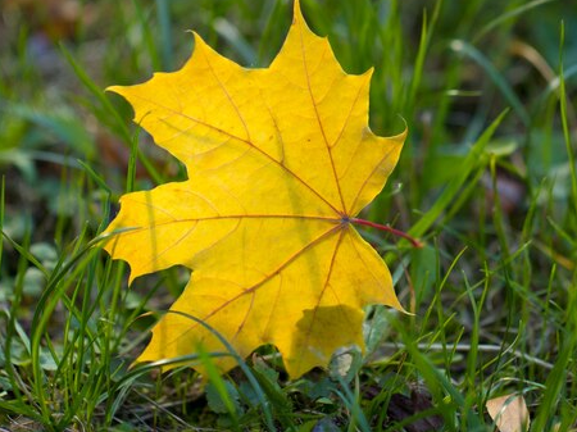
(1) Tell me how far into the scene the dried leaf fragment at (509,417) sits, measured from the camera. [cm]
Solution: About 41.0 centimeters
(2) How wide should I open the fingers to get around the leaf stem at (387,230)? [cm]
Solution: About 0.2 centimeters
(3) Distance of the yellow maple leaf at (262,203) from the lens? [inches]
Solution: About 16.6 inches
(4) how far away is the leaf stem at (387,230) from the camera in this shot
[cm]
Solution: About 42.3 centimeters
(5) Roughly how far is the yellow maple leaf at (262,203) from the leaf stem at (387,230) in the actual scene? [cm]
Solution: About 4.3 centimeters
